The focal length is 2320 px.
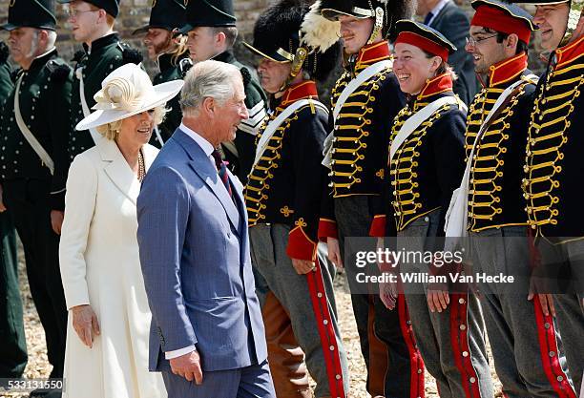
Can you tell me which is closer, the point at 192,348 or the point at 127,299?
the point at 192,348

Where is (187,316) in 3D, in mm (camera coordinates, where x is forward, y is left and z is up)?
(8180, 368, -414)

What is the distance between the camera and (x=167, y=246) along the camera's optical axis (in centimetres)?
816

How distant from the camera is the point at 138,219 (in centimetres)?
837

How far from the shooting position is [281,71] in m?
12.2

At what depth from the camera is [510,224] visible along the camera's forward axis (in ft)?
31.2

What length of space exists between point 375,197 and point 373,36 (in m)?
0.83

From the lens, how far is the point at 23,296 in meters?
20.6

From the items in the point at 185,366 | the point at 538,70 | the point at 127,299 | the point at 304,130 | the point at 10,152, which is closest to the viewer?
the point at 185,366

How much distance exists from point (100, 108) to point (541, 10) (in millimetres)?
2052

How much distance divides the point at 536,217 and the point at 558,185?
232 mm

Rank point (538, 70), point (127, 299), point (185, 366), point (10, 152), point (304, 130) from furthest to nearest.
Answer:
point (538, 70), point (10, 152), point (304, 130), point (127, 299), point (185, 366)

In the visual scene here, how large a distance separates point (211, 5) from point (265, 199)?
76.9 inches

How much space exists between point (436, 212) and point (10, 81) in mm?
6587

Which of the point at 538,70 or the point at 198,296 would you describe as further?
the point at 538,70

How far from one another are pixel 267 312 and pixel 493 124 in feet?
10.6

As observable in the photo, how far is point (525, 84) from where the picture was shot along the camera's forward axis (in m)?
9.65

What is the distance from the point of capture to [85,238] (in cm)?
973

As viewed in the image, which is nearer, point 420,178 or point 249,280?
point 249,280

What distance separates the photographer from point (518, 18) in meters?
9.78

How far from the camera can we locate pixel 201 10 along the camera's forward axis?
44.5 ft

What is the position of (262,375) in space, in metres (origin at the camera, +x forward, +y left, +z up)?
(8.59, 0.11, -0.65)

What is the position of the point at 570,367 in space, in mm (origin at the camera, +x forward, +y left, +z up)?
(9062, -1087, -660)
